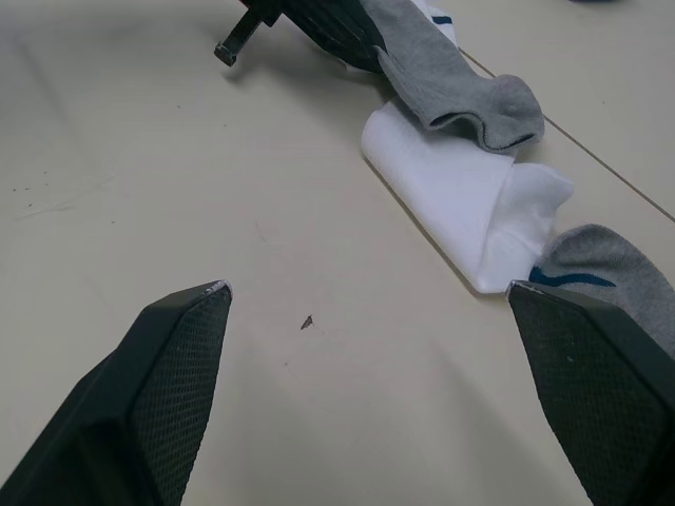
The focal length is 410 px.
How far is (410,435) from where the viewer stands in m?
0.144

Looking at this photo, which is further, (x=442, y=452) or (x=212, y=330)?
(x=442, y=452)

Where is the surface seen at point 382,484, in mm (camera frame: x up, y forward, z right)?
(-76, 133, 15)

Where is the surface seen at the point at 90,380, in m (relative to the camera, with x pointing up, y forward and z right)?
(-0.019, 0.061, -0.037)

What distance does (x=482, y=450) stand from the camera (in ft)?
0.471

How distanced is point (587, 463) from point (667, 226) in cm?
22.1

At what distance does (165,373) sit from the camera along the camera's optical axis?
0.066 m

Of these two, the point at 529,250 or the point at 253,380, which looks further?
the point at 529,250

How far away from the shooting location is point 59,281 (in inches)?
6.06

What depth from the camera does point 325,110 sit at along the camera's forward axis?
0.241 metres

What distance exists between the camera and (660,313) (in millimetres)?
183

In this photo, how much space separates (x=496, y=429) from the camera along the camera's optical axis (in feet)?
0.488

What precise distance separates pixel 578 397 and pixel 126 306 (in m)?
0.146

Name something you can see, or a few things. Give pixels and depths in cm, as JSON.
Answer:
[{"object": "folded white cotton-like sock", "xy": [464, 206], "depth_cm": 19.6}]

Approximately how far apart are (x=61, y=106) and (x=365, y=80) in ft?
0.564

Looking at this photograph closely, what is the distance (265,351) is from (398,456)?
0.059 meters

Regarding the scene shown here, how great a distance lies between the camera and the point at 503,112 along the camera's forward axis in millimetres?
245

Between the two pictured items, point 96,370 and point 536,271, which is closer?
point 96,370
